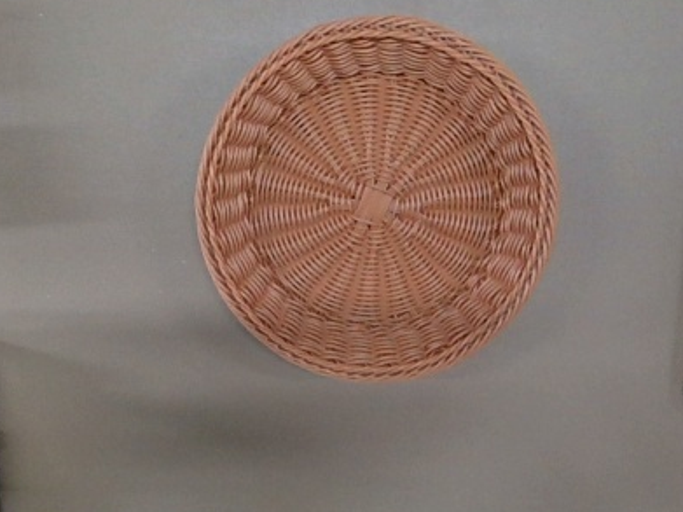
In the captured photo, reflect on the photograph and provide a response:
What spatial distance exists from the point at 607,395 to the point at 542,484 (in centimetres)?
10.7

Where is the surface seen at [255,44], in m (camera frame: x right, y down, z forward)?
(-0.073, -0.179, 0.593)

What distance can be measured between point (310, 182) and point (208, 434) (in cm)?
26.0

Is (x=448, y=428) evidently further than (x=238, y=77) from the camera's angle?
Yes

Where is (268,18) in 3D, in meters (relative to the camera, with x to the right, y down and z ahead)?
(-0.062, -0.199, 0.590)

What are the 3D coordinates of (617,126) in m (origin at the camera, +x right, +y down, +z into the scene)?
(0.239, -0.111, 0.602)

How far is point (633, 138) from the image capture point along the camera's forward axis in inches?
23.77

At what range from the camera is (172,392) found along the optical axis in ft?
2.085

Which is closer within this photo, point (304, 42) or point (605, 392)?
point (304, 42)

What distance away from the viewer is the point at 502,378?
0.634 meters

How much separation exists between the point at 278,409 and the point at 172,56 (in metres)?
0.331

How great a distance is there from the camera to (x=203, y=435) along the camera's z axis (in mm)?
642

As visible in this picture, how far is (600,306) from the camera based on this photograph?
62.4 centimetres

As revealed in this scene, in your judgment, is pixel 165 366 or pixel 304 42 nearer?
pixel 304 42

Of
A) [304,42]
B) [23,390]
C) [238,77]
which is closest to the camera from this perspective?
[304,42]

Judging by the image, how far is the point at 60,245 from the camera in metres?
0.616

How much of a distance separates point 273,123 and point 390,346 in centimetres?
21.7

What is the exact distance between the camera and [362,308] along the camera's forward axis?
609 mm

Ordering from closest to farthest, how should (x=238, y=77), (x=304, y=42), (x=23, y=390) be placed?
(x=304, y=42) → (x=238, y=77) → (x=23, y=390)

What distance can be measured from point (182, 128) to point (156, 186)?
5.6 cm

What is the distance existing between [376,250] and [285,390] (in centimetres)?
16.0

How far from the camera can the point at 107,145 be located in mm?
604

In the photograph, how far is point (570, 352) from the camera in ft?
2.067
